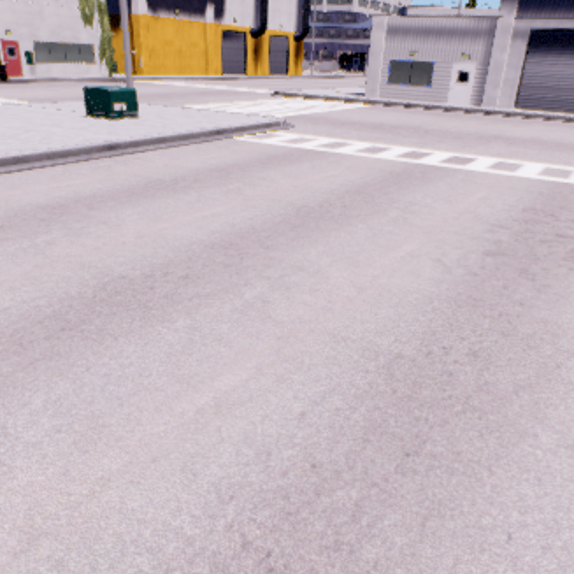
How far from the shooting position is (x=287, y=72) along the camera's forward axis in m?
78.1

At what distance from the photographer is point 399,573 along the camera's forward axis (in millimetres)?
3109

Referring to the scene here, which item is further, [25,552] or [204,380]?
[204,380]

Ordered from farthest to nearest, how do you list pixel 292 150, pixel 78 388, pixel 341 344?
1. pixel 292 150
2. pixel 341 344
3. pixel 78 388

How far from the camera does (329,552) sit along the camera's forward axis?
323 centimetres

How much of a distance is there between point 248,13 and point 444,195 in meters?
62.5

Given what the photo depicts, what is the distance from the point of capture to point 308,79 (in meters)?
72.8

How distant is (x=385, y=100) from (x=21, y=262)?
3375 centimetres

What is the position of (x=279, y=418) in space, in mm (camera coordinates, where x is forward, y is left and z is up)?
(4519, 54, -1098)

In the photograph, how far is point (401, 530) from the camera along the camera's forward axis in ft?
11.2

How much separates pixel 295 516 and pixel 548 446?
2183 millimetres

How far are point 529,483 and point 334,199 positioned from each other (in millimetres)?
8830

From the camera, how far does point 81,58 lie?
48929mm

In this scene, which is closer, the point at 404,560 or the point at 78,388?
the point at 404,560

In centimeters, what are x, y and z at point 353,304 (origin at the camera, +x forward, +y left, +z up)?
(683, -82, -25)

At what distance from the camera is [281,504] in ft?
11.8

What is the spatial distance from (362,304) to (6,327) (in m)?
3.98

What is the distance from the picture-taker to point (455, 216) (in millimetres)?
11163

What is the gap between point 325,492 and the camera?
12.2 feet

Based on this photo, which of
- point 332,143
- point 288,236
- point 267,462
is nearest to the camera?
point 267,462

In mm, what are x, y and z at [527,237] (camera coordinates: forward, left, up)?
(9980, -4219, 805)

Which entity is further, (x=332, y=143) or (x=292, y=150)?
(x=332, y=143)

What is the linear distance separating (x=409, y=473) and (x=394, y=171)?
12.6 m
